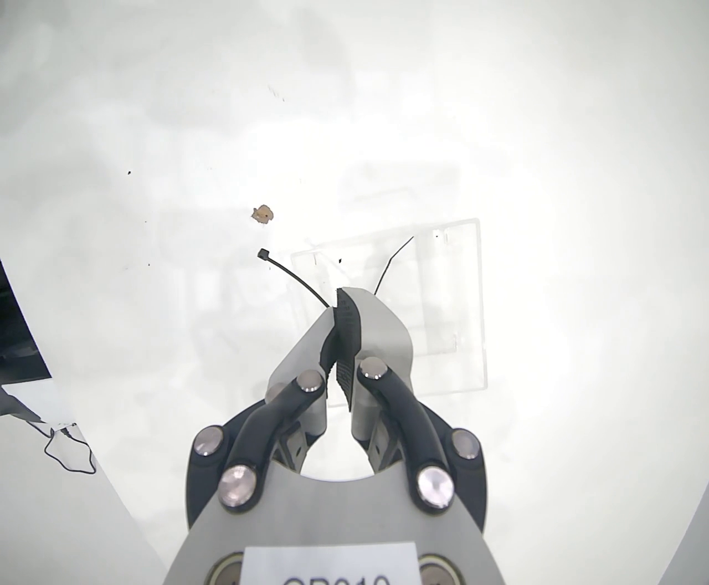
What distance separates pixel (511, 163) from the camera (inches)? Use a full sentence.
=> In camera coordinates, pixel (511, 163) has a depth of 5.9 in.
Guess how far pixel (324, 213) is from the lens. Measure in inches. Use a full sentence.
=> The image puts pixel (324, 213) at a depth of 6.7 in.
need distance pixel (511, 163) to pixel (304, 297)
Measure in inches. Use a full sentence.
=> A string stretched from pixel (511, 163) to pixel (304, 297) would measure 6.0 in.
Say the depth of pixel (304, 297). Measure in inches. Use a full sentence.
=> The range from the camera to pixel (304, 297) is 7.3 in.
What's the z-distance of pixel (260, 193) from the camera (inches)? Use a full sentence.
=> The camera sees pixel (260, 193) at a depth of 6.7 in.
